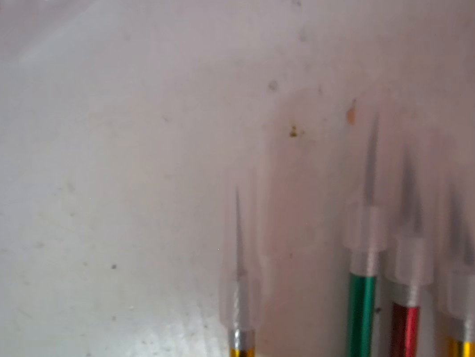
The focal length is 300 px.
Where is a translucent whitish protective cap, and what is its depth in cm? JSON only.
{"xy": [462, 210], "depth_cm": 8.9}
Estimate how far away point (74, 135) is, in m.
0.11
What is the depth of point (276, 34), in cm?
9.2
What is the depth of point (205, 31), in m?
0.10
